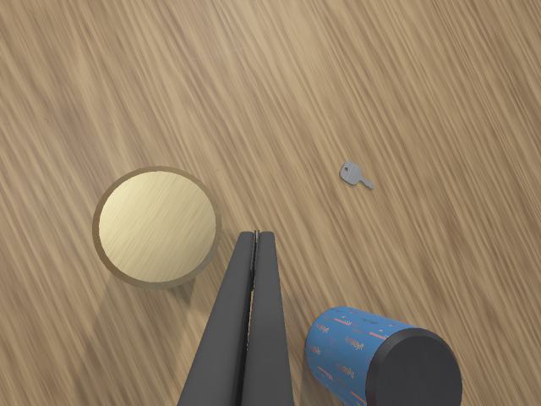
(1) Can you tell me whether the key at (353, 174) or the can at (156, 227) is closer to the camera?
Solution: can
(2) Between the can at (156, 227) and the key at (353, 174), how far is it? (Unit: cm)
Solution: 23.0
(3) From this vantage point, how far off is the point at (284, 256)? (Unit: cm)
Solution: 32.0
(4) Estimate the camera's range to the point at (523, 174). (Unit: cm)
Solution: 42.0
(5) Compare the point at (9, 296) with the point at (445, 143): which one is closer to the camera?
Solution: point at (9, 296)
